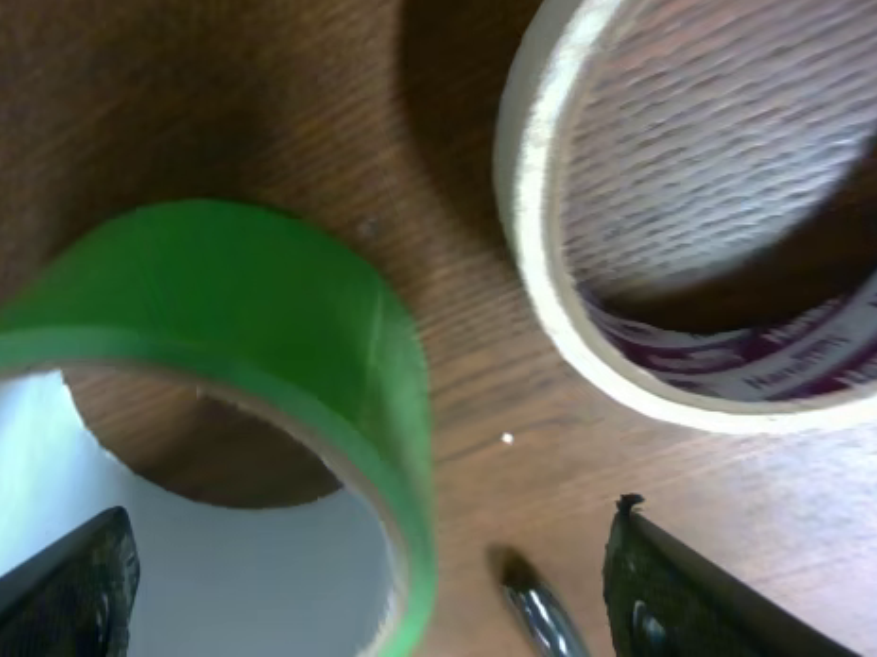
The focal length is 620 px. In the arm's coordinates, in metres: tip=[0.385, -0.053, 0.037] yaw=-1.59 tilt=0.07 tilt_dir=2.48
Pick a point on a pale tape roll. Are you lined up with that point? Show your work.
Pale tape roll: at (828, 370)
Where the gripper would land: (371, 539)
Offset right in the image: about 0.081 m
Offset up in the image: about 0.016 m
Image right, in the arm's axes = (cos(yaw), sin(yaw)) = (cos(-1.59), sin(-1.59)) = (-0.019, -1.000)
Image up, in the arm's axes = (-sin(yaw), cos(yaw)) = (1.000, -0.019)
Move = offset right * image right + offset up * image up = 0.081 * (-0.019, -1.000) + 0.016 * (1.000, -0.019) = (0.014, -0.081) m
New position = tip + move = (0.385, -0.053) + (0.014, -0.081) = (0.399, -0.134) m
Length of the move = sqrt(0.014^2 + (-0.081)^2) = 0.082 m
Lined up (within 0.02 m)? 0.082 >= 0.02, so no
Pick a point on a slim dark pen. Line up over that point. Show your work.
Slim dark pen: at (535, 606)
Where the gripper would land: (371, 539)
Offset right in the image: about 0.042 m
Offset up in the image: about -0.074 m
Image right, in the arm's axes = (cos(yaw), sin(yaw)) = (cos(-1.59), sin(-1.59)) = (-0.019, -1.000)
Image up, in the arm's axes = (-sin(yaw), cos(yaw)) = (1.000, -0.019)
Move = offset right * image right + offset up * image up = 0.042 * (-0.019, -1.000) + (-0.074) * (1.000, -0.019) = (-0.075, -0.041) m
New position = tip + move = (0.385, -0.053) + (-0.075, -0.041) = (0.310, -0.094) m
Length of the move = sqrt((-0.075)^2 + (-0.041)^2) = 0.085 m
Lined up before the move (within 0.02 m)? 0.085 >= 0.02, so no
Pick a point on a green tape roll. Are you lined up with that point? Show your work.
Green tape roll: at (208, 291)
Where the gripper would land: (371, 539)
Offset right in the image: about -0.024 m
Offset up in the image: about 0.037 m
Image right, in the arm's axes = (cos(yaw), sin(yaw)) = (cos(-1.59), sin(-1.59)) = (-0.019, -1.000)
Image up, in the arm's axes = (-sin(yaw), cos(yaw)) = (1.000, -0.019)
Move = offset right * image right + offset up * image up = -0.024 * (-0.019, -1.000) + 0.037 * (1.000, -0.019) = (0.037, 0.023) m
New position = tip + move = (0.385, -0.053) + (0.037, 0.023) = (0.422, -0.030) m
Length of the move = sqrt(0.037^2 + 0.023^2) = 0.044 m
Lined up (within 0.02 m)? 0.044 >= 0.02, so no
